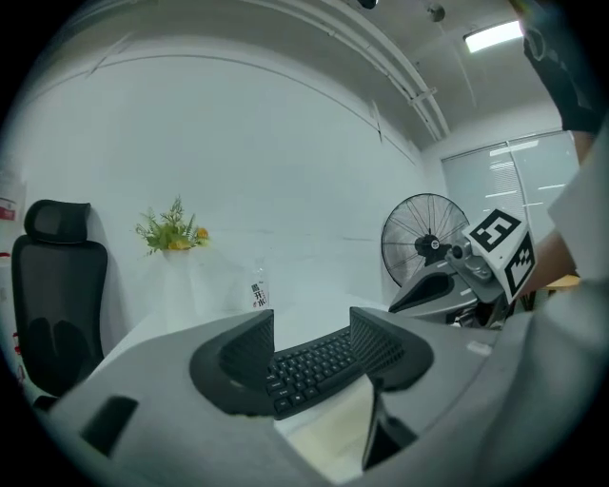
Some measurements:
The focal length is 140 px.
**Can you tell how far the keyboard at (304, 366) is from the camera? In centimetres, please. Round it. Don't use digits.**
twenty-two centimetres

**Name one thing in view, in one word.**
Fan

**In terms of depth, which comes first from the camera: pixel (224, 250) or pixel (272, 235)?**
pixel (224, 250)

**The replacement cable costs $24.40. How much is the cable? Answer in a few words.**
$24.40

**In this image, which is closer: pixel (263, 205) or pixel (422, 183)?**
pixel (263, 205)

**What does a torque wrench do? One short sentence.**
It tightens a bolt or nut to a set torque.

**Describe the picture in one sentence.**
A fisheye view past gripper jaws shows a keyboard, a bottle, a potted plant with yellow flowers, an office chair and a large fan in a room with pale walls.

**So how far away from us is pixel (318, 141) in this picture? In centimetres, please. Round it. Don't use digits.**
seventy-two centimetres

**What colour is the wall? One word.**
White

